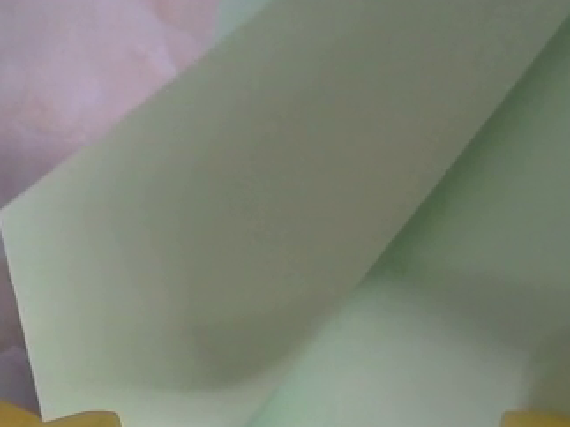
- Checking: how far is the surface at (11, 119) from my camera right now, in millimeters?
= 165
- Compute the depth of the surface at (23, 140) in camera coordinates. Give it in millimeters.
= 164
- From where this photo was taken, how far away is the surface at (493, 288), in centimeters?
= 9.6
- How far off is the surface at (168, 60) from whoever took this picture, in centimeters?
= 12.9
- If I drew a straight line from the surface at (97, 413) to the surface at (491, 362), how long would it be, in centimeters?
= 5.4
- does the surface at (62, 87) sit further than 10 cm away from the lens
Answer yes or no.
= Yes.
